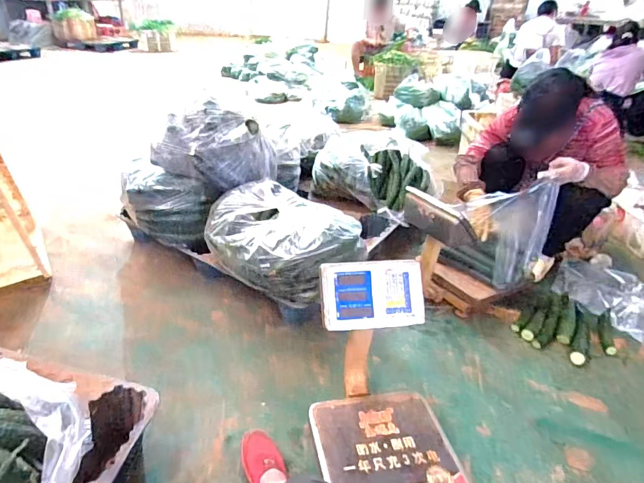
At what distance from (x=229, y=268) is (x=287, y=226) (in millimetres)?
230

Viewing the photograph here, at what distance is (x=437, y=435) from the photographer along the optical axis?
3.099ft

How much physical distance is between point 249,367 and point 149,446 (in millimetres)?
323

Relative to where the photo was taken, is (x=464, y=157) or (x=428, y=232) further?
(x=464, y=157)

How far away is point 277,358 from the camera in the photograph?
47.16 inches

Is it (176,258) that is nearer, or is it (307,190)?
(176,258)

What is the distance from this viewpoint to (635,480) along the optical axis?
3.343 ft

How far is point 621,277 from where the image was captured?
5.329 ft

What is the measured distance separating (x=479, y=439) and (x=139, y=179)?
4.349 ft

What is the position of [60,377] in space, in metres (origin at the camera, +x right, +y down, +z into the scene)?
(-0.615, 0.321, 0.894)

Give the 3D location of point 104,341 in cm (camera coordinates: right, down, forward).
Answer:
(-67.3, 30.8, 118.8)

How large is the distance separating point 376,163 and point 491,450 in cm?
117.8

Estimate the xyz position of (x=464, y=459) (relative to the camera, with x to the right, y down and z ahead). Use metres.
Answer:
(0.342, 0.529, 1.014)

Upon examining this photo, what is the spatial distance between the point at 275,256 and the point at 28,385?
64.2 cm

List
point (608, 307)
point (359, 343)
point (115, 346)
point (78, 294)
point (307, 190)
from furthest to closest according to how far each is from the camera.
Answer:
1. point (307, 190)
2. point (608, 307)
3. point (78, 294)
4. point (115, 346)
5. point (359, 343)

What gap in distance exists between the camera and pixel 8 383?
643 millimetres

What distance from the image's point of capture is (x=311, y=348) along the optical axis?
124.3 centimetres

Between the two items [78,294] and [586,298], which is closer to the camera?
[78,294]

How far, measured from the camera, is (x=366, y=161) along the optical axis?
1805mm

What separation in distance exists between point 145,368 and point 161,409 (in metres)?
0.157

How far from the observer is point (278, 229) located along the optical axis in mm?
1208

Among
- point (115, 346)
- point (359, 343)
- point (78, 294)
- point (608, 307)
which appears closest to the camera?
point (359, 343)

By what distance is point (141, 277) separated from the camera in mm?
1475
